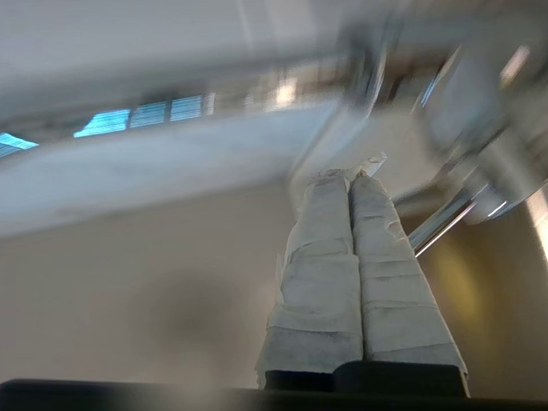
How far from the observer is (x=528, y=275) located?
1.426 ft

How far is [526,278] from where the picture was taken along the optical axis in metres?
0.434

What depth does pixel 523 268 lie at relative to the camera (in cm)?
43.7

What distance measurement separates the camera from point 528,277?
434 millimetres

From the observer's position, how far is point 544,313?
42.9cm
